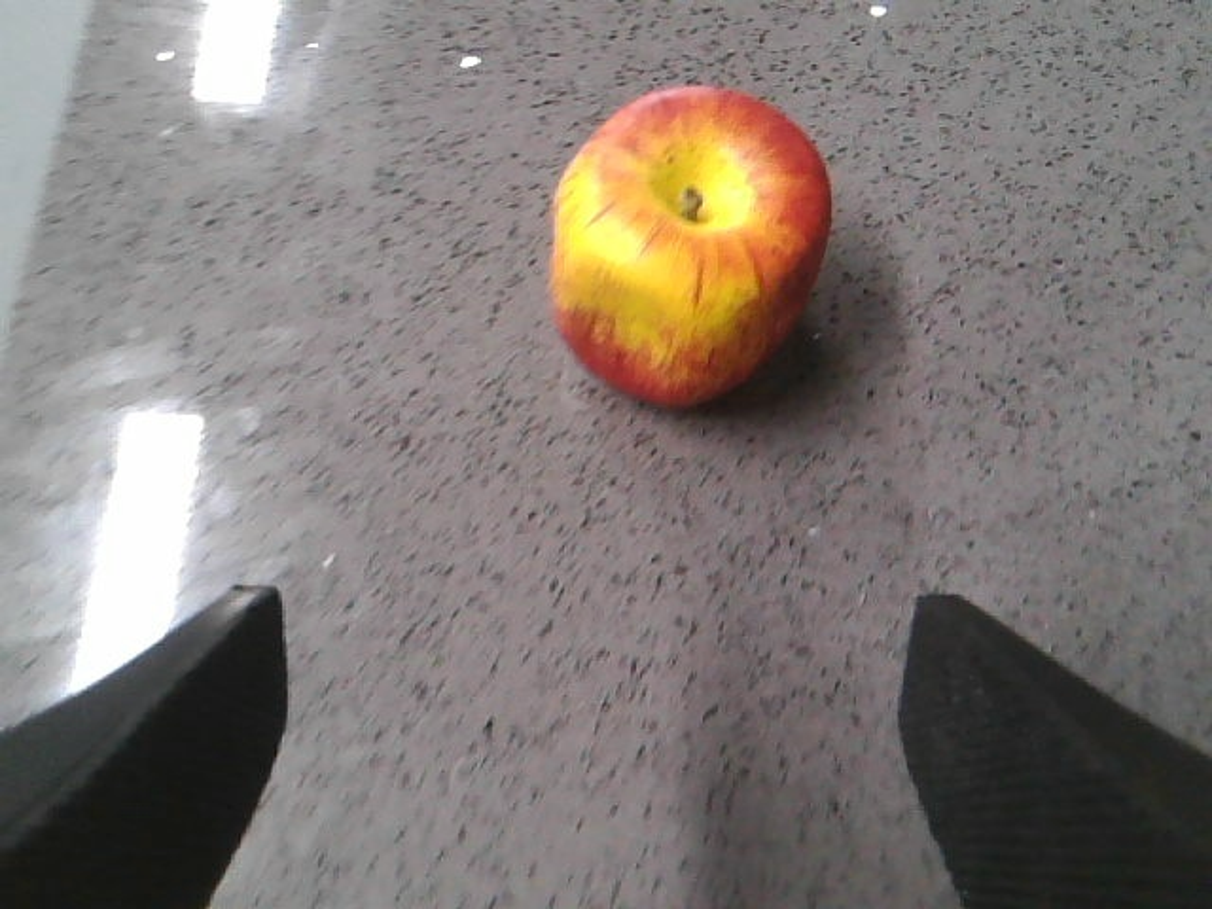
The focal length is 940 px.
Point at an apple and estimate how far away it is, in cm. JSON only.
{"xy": [692, 243], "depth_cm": 19.6}
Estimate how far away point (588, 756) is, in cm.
23.4
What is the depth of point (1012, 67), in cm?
31.0
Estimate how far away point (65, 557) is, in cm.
25.3
